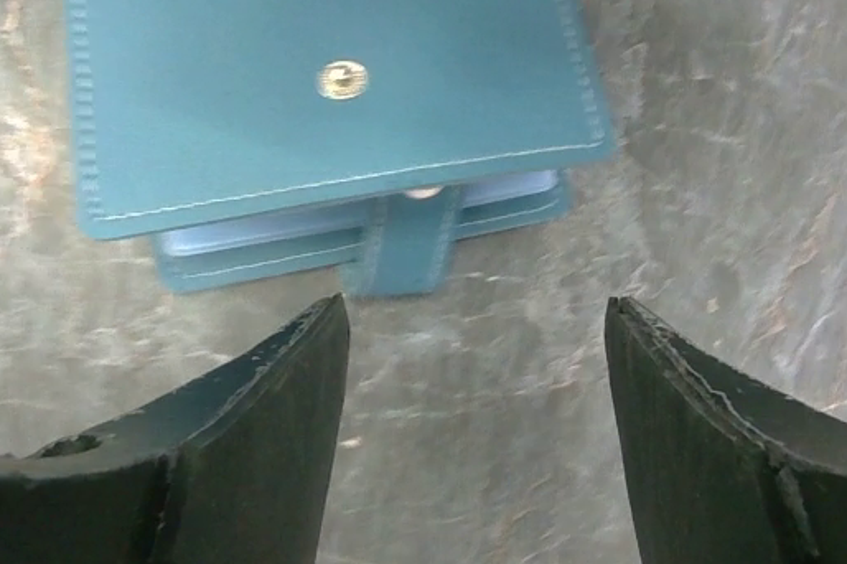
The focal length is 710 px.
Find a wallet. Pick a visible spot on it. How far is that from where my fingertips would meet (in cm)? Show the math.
Where the fingertips would meet: pixel (473, 307), depth ≈ 15.0 cm
Wallet: pixel (341, 112), depth ≈ 14.2 cm
Ahead = object depth - fingertip depth = 14.2 - 15.0 = -0.8 cm
Right of the fingertips ≈ -2.6 cm
Down from the fingertips ≈ -3.9 cm
Total distance = √(ahead² + right² + down²) = √((-0.8)² + (-2.6)² + (-3.9)²) = 4.8 cm
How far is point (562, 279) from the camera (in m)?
0.197
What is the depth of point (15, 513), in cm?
4.6
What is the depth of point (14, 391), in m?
0.170
